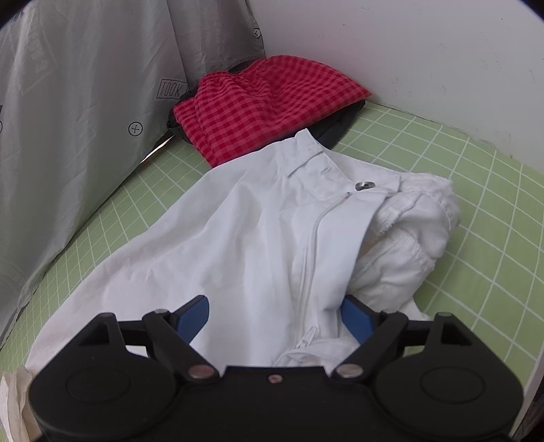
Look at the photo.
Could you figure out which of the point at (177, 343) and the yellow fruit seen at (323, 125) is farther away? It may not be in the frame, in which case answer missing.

missing

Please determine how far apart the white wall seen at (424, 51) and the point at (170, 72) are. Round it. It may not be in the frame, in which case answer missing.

42 cm

